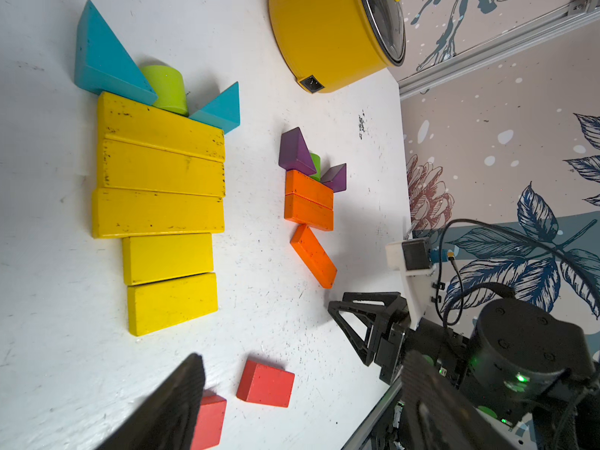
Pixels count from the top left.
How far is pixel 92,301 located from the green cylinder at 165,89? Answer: Straight line: 0.149 m.
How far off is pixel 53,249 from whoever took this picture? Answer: I'd say 0.150 m.
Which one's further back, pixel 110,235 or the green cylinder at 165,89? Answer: Looks like the green cylinder at 165,89.
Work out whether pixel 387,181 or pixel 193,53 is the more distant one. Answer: My answer is pixel 387,181.
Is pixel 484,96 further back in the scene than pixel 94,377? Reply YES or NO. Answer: YES
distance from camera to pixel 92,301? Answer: That's 0.162 m.
